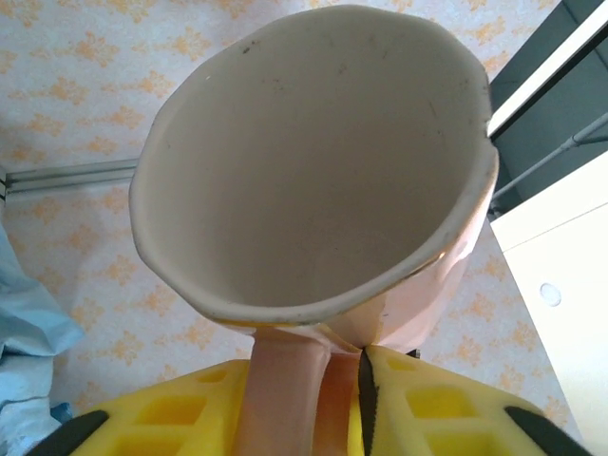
the spot at [272, 153] distance to camera = 5.0in
the spot at [60, 204] distance to camera = 28.1in
the spot at [341, 351] distance to camera = 3.6in
the spot at [89, 212] distance to camera = 28.2in
